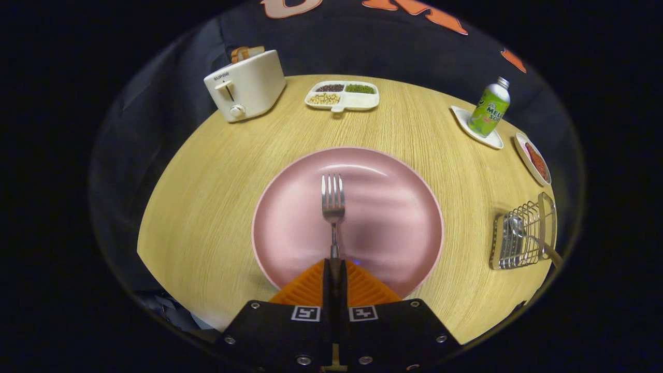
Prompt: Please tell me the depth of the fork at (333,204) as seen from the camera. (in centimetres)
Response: Approx. 19.4cm.

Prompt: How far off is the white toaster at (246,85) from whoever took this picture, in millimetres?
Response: Approx. 227mm.

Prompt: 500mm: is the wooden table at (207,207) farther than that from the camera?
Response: No.

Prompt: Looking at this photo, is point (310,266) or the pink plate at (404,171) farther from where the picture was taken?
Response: The pink plate at (404,171).

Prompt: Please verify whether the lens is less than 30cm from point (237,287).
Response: Yes.

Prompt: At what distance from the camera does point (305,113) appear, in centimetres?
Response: Approx. 31.3cm.

